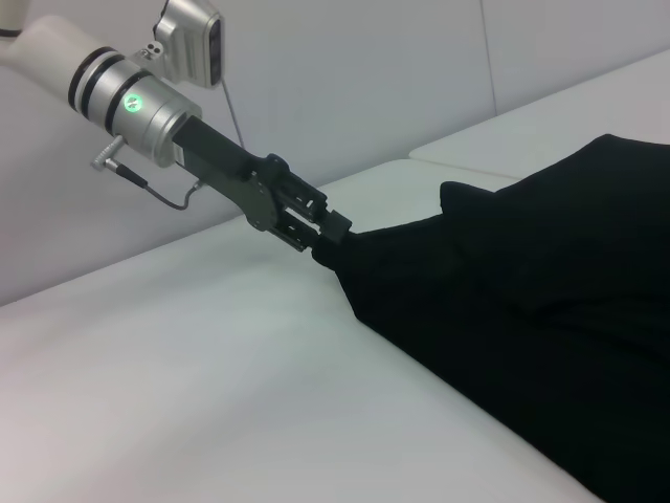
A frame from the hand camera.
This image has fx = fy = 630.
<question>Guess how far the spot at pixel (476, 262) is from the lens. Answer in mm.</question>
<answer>505</answer>
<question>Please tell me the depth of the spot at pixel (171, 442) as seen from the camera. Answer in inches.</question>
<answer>15.3</answer>
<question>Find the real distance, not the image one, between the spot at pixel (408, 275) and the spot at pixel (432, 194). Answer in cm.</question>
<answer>20.8</answer>
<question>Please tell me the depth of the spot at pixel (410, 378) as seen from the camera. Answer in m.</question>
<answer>0.386</answer>
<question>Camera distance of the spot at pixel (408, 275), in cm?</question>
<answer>50.9</answer>
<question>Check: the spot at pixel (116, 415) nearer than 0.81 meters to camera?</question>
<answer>yep</answer>
